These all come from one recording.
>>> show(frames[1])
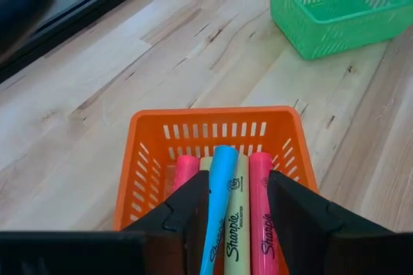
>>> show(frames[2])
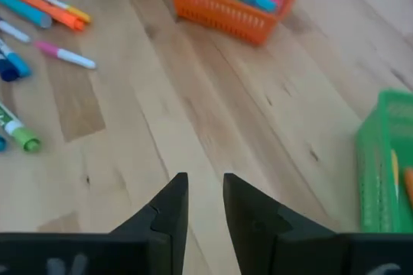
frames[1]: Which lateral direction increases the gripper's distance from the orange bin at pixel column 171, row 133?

right

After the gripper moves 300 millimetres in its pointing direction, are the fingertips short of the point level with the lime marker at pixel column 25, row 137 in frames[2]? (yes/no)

no

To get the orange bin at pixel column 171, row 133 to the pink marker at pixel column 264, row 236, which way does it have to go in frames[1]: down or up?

down

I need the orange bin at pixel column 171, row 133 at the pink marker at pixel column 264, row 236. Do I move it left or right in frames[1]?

right

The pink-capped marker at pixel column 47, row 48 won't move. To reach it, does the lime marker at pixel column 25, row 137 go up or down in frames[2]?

up

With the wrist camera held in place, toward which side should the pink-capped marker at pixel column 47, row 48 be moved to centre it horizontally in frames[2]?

right

